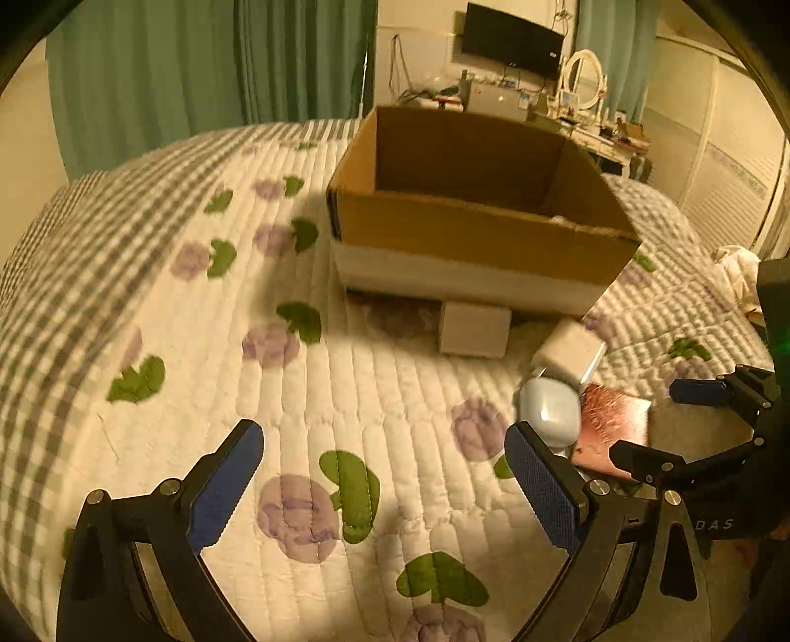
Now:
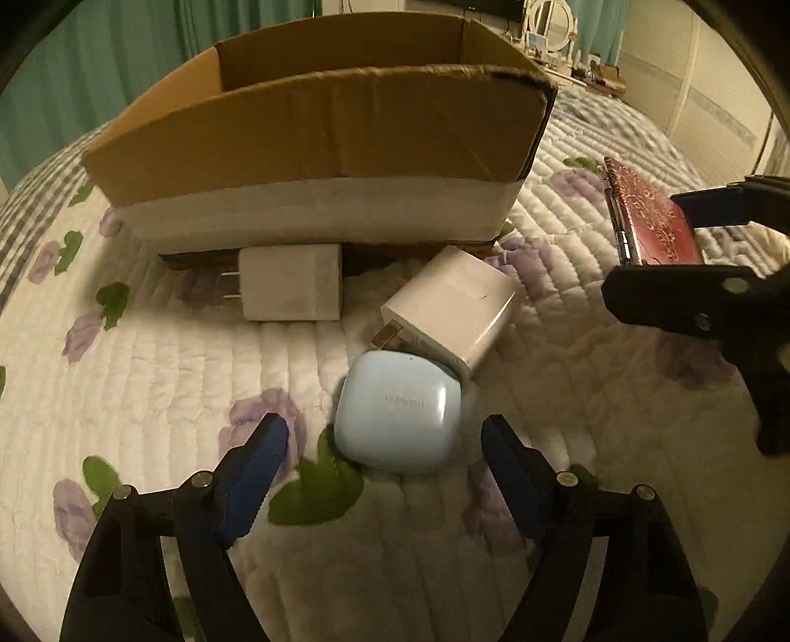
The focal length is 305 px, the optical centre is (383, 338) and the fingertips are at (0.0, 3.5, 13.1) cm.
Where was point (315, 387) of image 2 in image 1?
[500, 399]
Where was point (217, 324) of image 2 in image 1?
[418, 353]
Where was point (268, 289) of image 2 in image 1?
[463, 334]
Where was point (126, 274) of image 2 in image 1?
[306, 295]
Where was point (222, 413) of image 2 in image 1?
[446, 415]
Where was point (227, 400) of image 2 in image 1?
[446, 406]
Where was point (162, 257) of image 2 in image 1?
[349, 290]
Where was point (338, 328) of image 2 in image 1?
[501, 363]
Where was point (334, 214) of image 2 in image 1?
[500, 288]
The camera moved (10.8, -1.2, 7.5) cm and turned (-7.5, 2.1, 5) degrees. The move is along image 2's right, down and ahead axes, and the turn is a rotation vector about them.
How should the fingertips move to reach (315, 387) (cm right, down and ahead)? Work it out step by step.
Match in image 1: (500, 399)
Lens distortion: too large to triangulate
Depth ≈ 13.1 cm
Right of the camera = (x - centre x) · depth / focal length = (315 - 383) · 13.1 / 305 = -2.9 cm
Down from the camera = (y - centre y) · depth / focal length = (387 - 338) · 13.1 / 305 = 2.1 cm
Offset = (right, down, depth) - fingertips = (-2.9, 2.1, 13.1) - (0.0, 3.5, 13.1) = (-2.9, -1.4, 0.0) cm
Is that point where the fingertips would close? maybe
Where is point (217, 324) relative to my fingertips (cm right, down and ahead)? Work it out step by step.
Match in image 1: (418, 353)
Lens distortion: too large to triangulate
Depth ≈ 14.6 cm
Right of the camera ≈ -8.9 cm
Down from the camera ≈ -0.7 cm
Offset = (right, down, depth) - fingertips = (-8.9, -0.7, 14.6) - (0.0, 3.5, 13.1) = (-8.9, -4.2, 1.5) cm
Is that point where the fingertips would close? no
